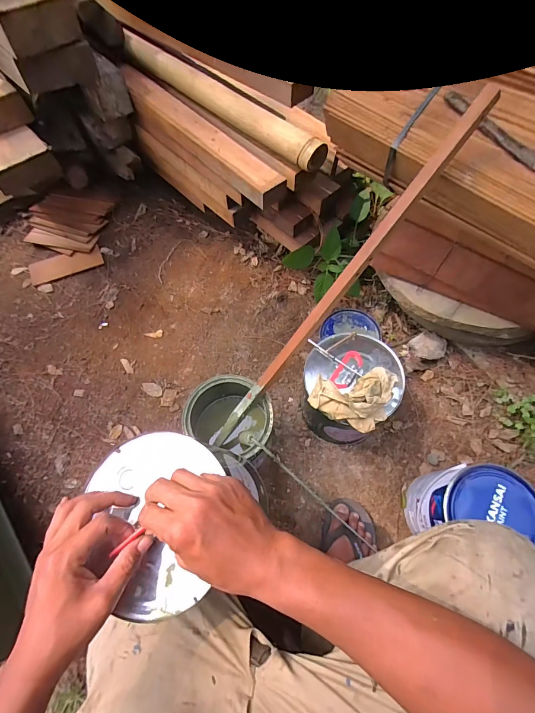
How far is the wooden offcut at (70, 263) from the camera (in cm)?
103.5
